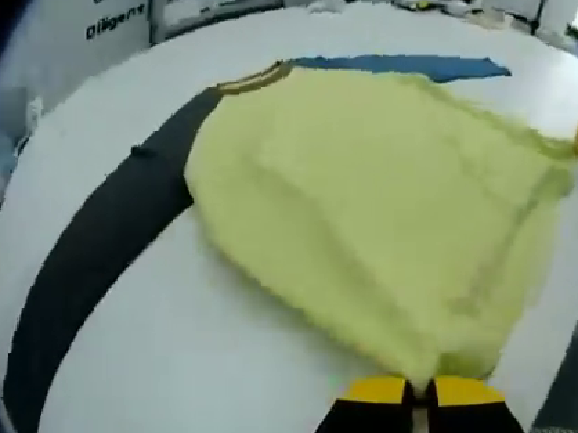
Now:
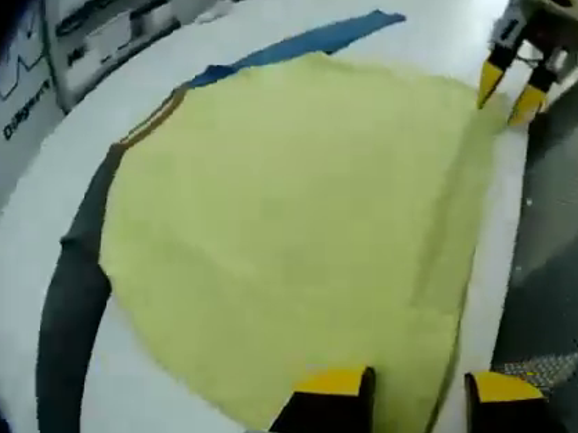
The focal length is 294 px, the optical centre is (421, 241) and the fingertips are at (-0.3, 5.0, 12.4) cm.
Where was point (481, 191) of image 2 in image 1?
[539, 245]
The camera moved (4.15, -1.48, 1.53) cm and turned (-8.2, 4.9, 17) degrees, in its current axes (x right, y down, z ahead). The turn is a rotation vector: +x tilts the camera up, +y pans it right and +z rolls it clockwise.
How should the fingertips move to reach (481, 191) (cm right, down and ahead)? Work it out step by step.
In image 1: (539, 245)
Lens distortion: too large to triangulate
Depth by eye ≈ 20.9 cm
Right of the camera = (x − centre x) × depth / focal length = (481 − 421) × 20.9 / 294 = 4.3 cm
Down from the camera = (y − centre y) × depth / focal length = (191 − 241) × 20.9 / 294 = -3.6 cm
Offset = (right, down, depth) − fingertips = (4.3, -3.6, 20.9) − (-0.3, 5.0, 12.4) = (4.6, -8.6, 8.5) cm
If I closed now, would that point be between the fingertips? no
